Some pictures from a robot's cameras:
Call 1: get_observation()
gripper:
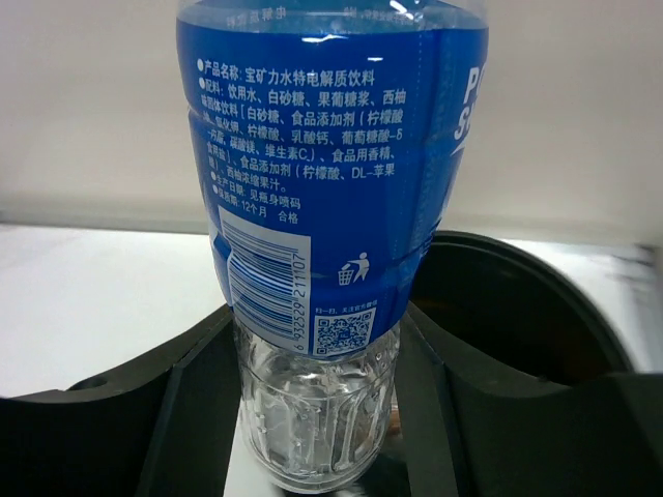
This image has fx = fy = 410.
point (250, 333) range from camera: 10.8 cm
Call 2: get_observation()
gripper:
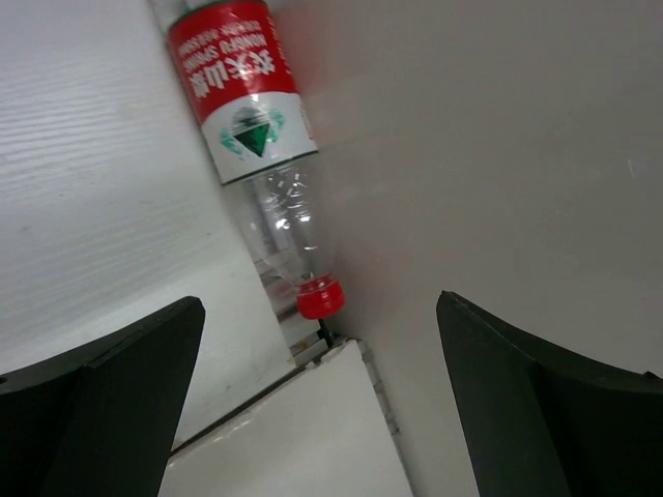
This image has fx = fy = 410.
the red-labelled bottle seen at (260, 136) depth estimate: 22.6 cm
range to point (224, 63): 21.7 cm
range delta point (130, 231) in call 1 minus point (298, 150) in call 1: 64.4 cm
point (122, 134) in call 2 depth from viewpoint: 22.4 cm
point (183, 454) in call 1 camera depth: 8.3 cm
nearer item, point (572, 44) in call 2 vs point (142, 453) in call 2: point (142, 453) in call 2
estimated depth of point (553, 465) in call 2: 7.1 cm
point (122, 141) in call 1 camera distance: 55.3 cm
